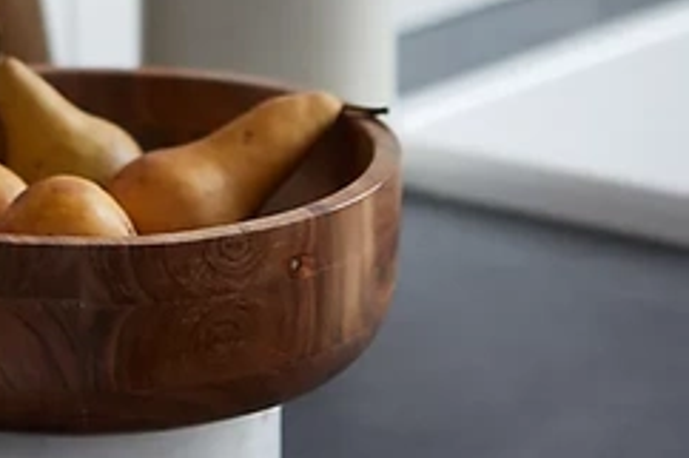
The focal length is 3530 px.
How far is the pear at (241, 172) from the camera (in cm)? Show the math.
Endpoints: (121, 208), (344, 107)
Actual span ~ 10.5 cm
Span in the image = sqrt((344 - 121)**2 + (208 - 107)**2) = 245 px
Depth = focal length * actual span / span in the image = 3530 * 10.5 / 245 = 151.3 cm
